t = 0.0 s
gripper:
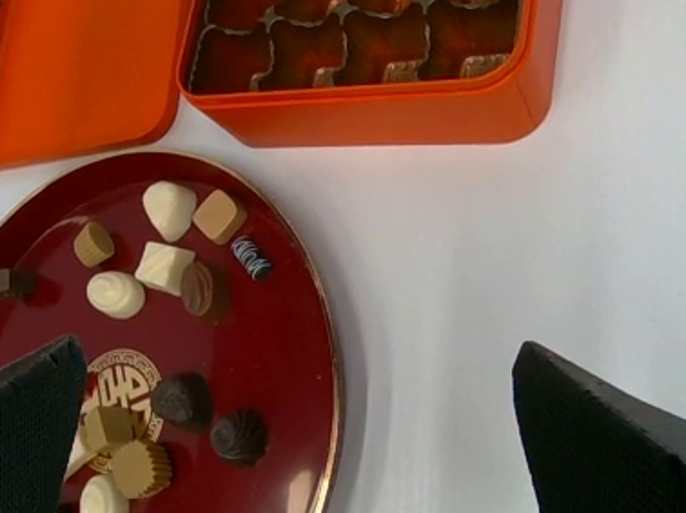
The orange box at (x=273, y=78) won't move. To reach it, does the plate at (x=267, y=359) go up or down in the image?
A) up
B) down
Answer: A) up
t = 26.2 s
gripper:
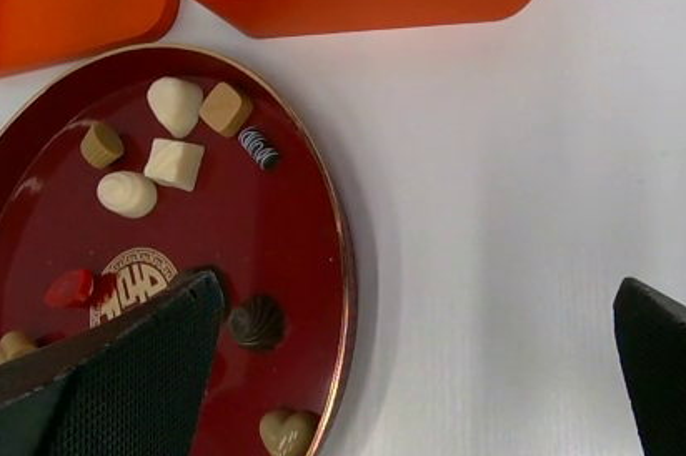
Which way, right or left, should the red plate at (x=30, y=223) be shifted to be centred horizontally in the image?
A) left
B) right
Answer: B) right
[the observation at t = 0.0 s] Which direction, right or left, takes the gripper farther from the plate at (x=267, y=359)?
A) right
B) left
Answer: A) right
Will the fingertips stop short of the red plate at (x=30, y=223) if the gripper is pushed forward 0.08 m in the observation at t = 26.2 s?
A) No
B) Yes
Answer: B) Yes
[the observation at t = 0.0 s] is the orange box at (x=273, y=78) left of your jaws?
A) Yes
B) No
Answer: A) Yes
